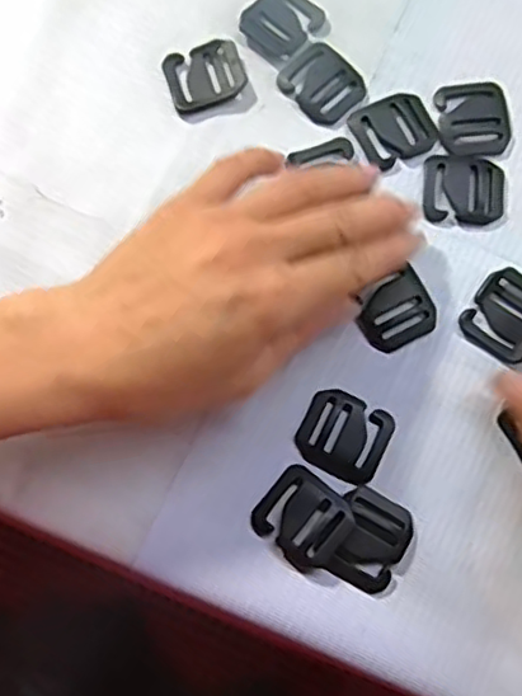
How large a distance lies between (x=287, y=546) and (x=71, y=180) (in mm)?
184

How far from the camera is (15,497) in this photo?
28.2 cm

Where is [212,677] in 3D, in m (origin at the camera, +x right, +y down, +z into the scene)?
(-0.028, 0.190, 0.413)

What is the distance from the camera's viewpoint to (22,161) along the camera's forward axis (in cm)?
32.0

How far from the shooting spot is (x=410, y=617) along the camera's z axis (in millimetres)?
282

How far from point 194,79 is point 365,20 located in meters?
0.09

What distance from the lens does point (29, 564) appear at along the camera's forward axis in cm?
41.3

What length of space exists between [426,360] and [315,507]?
0.08 m

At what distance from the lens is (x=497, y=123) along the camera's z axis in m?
0.33

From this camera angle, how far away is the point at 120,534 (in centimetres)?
28.4

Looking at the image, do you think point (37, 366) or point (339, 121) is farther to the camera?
point (339, 121)

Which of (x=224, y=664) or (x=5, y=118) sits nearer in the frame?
(x=5, y=118)

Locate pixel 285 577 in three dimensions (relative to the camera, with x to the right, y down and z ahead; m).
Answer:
(0.009, 0.090, 0.283)

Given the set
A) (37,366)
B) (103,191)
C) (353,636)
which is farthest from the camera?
(103,191)

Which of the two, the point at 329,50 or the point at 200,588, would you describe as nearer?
the point at 200,588

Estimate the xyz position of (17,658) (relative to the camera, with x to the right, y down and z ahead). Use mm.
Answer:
(-139, 177, 403)

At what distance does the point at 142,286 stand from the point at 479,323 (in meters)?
0.15

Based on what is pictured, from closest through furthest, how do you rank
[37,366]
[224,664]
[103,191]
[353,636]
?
1. [37,366]
2. [353,636]
3. [103,191]
4. [224,664]

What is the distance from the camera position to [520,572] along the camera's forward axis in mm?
288

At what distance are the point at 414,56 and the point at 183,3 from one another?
11.1cm

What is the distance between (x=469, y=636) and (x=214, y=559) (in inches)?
4.01

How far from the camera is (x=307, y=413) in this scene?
298mm

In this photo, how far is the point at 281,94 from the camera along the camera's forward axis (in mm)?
332
